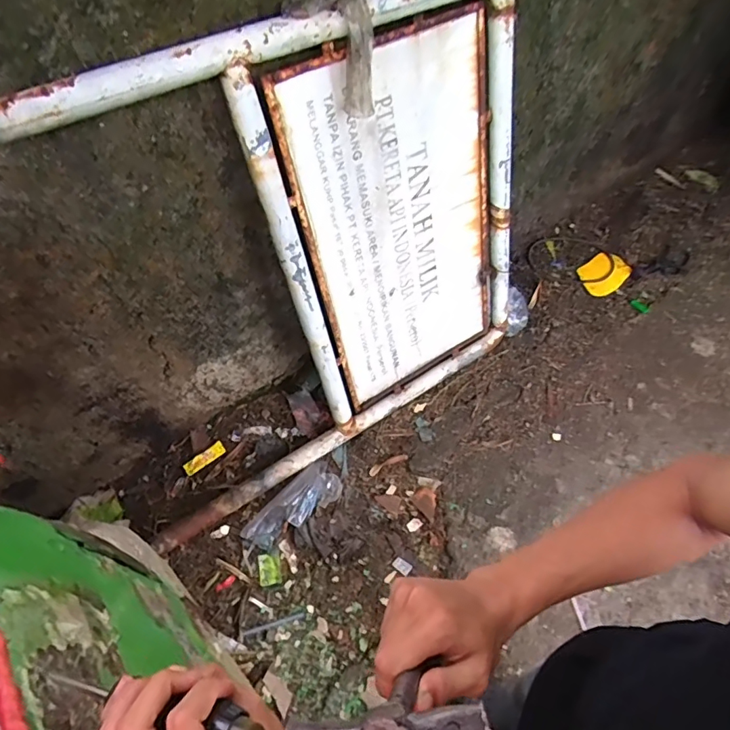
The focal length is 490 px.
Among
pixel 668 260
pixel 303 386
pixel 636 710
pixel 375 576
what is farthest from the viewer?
pixel 668 260

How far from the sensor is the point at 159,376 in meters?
1.258

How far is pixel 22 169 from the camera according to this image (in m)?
0.786

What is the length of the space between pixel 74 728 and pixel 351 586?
103.4 cm

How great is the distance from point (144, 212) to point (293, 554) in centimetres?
93.3

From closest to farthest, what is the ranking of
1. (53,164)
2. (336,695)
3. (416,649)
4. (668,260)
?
(416,649) → (53,164) → (336,695) → (668,260)

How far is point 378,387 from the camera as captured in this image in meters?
1.451

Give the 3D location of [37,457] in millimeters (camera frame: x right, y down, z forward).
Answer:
(-802, 226, 1207)

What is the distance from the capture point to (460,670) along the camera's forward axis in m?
0.323

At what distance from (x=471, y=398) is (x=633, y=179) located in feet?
4.233

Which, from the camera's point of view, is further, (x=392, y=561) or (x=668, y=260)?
(x=668, y=260)

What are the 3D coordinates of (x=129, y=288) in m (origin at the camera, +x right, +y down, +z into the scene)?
(-0.495, -0.160, 1.037)

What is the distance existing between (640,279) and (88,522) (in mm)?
1946

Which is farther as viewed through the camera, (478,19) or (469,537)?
(469,537)

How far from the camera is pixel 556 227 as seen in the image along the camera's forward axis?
6.123 feet

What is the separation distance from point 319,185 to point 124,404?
739 millimetres

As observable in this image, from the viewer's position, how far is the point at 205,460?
1431 millimetres

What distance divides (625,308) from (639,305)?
53 mm

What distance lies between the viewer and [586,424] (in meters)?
1.507

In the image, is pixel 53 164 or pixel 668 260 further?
pixel 668 260

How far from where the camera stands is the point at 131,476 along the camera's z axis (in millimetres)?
1434

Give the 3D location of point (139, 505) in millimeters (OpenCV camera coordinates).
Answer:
(-634, 395, 1387)

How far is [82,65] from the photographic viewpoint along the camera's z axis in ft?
2.450
